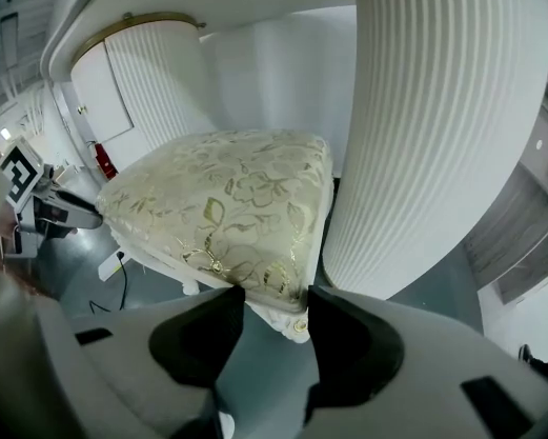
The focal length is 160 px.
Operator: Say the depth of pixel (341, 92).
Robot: 42.3 centimeters
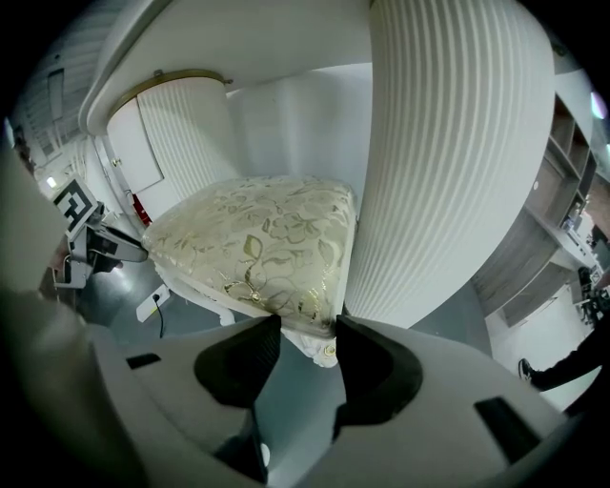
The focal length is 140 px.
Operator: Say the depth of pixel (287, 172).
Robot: 62.3 centimeters
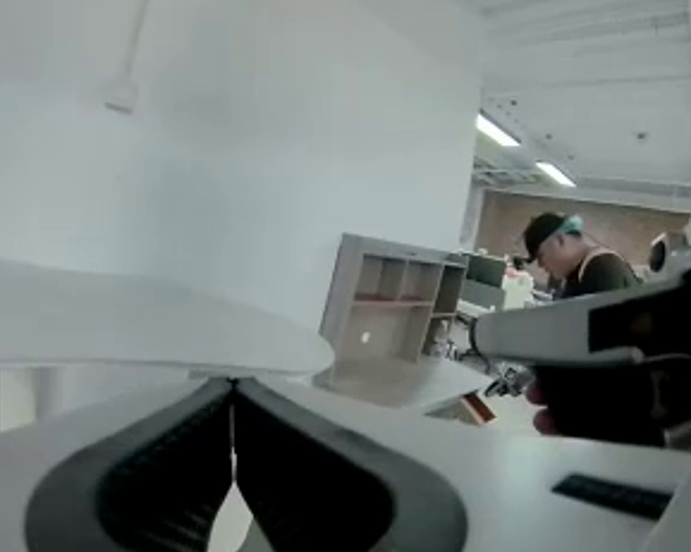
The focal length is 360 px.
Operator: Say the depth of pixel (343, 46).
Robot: 126.2 centimeters
